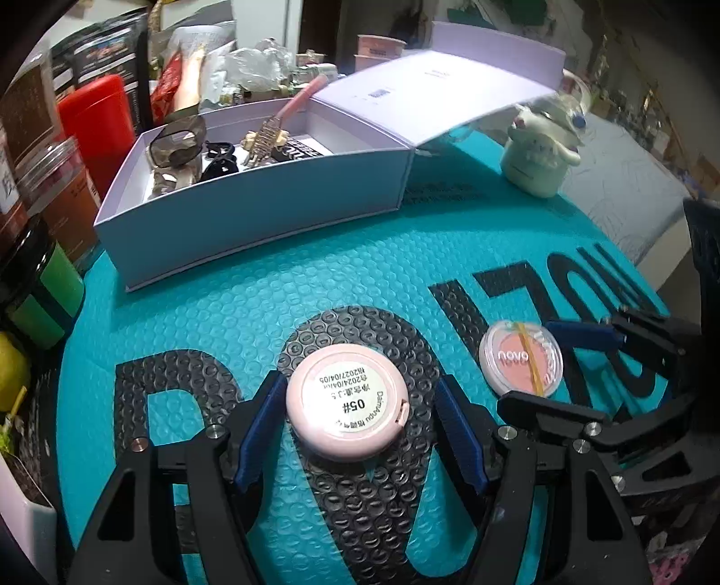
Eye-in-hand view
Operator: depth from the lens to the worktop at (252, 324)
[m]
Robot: Roughly 0.140 m
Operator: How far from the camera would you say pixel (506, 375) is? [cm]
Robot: Roughly 12.9 cm
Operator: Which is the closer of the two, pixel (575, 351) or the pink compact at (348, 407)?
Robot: The pink compact at (348, 407)
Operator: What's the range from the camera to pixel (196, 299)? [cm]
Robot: Roughly 14.5 cm
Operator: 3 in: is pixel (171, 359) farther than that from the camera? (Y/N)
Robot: Y
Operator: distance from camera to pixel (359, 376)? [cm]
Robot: Roughly 10.6 cm
